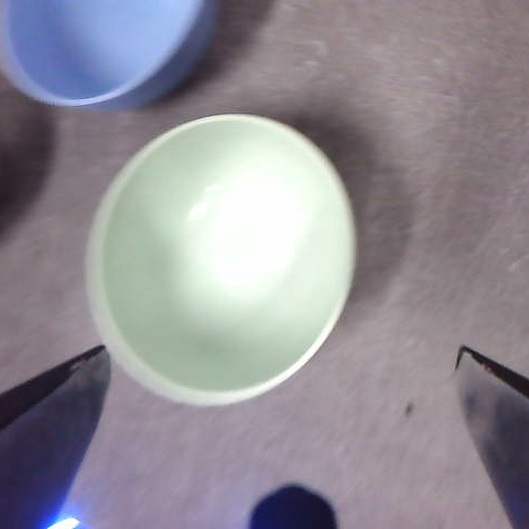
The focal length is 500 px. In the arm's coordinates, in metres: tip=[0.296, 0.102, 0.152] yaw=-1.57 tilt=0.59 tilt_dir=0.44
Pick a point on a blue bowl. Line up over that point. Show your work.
Blue bowl: at (96, 54)
Going straight down, the gripper lands at: (355, 351)
Offset right in the picture ≈ -0.165 m
Offset up in the picture ≈ 0.189 m
Picture right, in the arm's axes = (cos(yaw), sin(yaw)) = (cos(-1.57), sin(-1.57)) = (0.001, -1.000)
Picture up, in the arm's axes = (-sin(yaw), cos(yaw)) = (1.000, 0.001)
Move = offset right × picture right + offset up × picture up = -0.165 × (0.001, -1.000) + 0.189 × (1.000, 0.001) = (0.189, 0.165) m
Target = tip + move = (0.296, 0.102) + (0.189, 0.165) = (0.485, 0.267) m
Length of the move = √(0.189² + 0.165²) = 0.251 m
Already lined up (within 0.02 m)? 0.251 ≥ 0.02, so no
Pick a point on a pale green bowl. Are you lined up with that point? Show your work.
Pale green bowl: at (222, 248)
Going straight down, the gripper lands at: (355, 351)
Offset right in the picture ≈ -0.076 m
Offset up in the picture ≈ 0.058 m
Picture right, in the arm's axes = (cos(yaw), sin(yaw)) = (cos(-1.57), sin(-1.57)) = (0.001, -1.000)
Picture up, in the arm's axes = (-sin(yaw), cos(yaw)) = (1.000, 0.001)
Move = offset right × picture right + offset up × picture up = -0.076 × (0.001, -1.000) + 0.058 × (1.000, 0.001) = (0.058, 0.076) m
Target = tip + move = (0.296, 0.102) + (0.058, 0.076) = (0.354, 0.178) m
Length of the move = √(0.058² + 0.076²) = 0.096 m
Lined up (within 0.02 m)? 0.096 ≥ 0.02, so no
